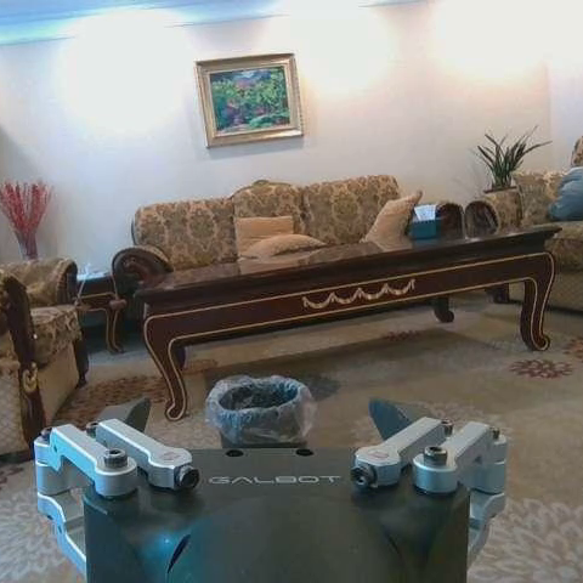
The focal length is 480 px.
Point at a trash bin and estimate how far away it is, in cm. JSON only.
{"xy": [260, 409], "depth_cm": 109.9}
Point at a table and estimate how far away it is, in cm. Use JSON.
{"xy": [354, 292], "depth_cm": 185.8}
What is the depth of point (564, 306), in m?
2.462
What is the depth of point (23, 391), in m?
1.620
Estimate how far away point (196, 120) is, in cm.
379.0
